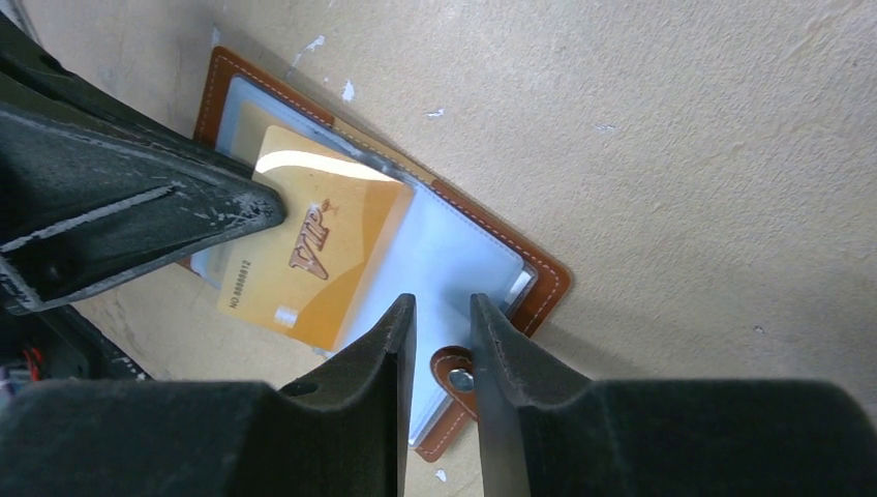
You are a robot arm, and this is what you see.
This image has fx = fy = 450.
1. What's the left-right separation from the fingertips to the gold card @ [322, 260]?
1.8 inches left
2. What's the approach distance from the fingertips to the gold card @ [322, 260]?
1.0 inches
